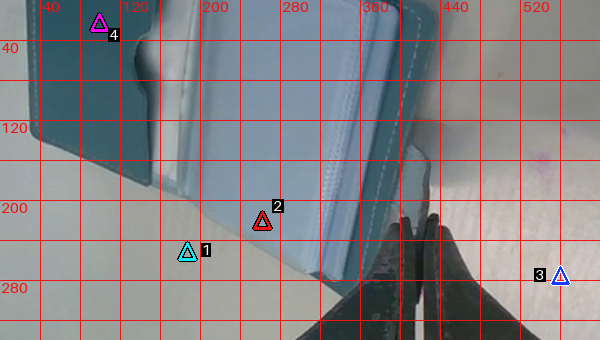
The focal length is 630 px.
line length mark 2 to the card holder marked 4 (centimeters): 8.9
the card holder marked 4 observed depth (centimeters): 23.3
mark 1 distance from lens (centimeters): 26.9
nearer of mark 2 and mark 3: mark 3
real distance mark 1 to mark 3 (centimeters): 15.3
